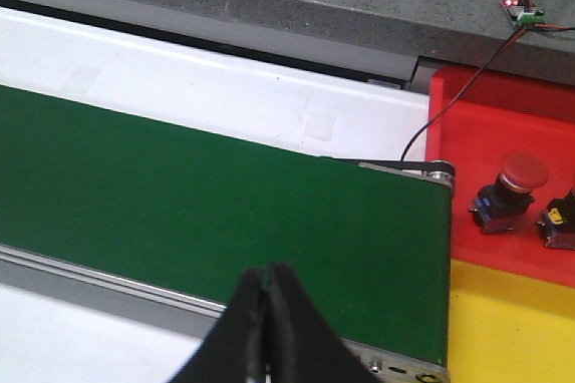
gap fingertips the red button at column 523, row 170:
35cm
